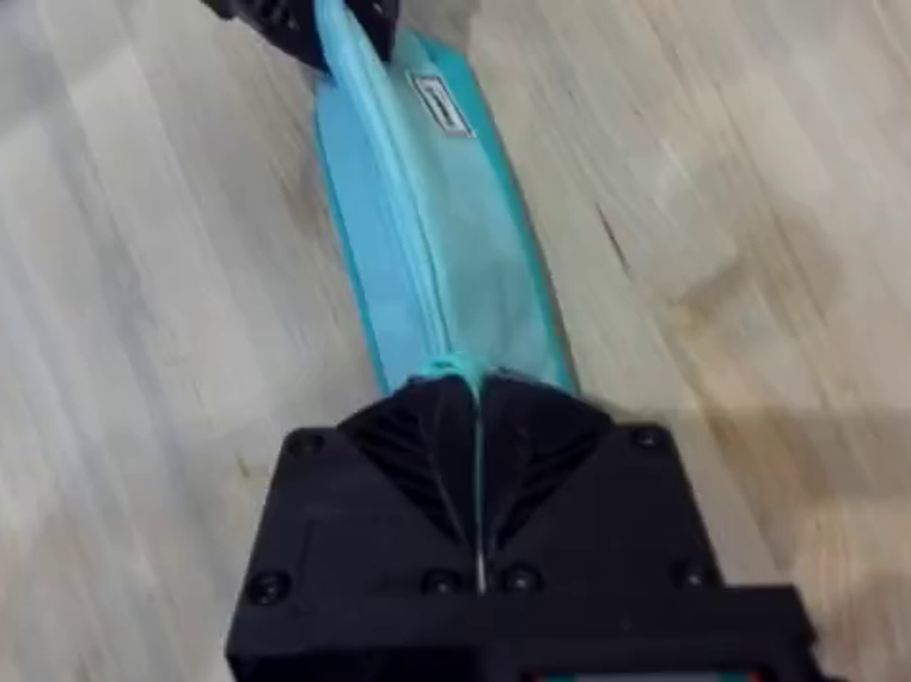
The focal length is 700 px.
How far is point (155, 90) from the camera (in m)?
0.373
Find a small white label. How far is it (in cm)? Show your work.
Position in the image: (432, 88)
Edge pixels: (423, 75), (459, 136)
Apparent size = √((459 - 423)² + (136 - 75)²) = 71 px
True size ≈ 3.1 cm
Distance from the camera = focal length · true size / apparent size = 700 · 3.1 / 71 = 30.6 cm
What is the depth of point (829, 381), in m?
0.292
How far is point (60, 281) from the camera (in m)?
0.379
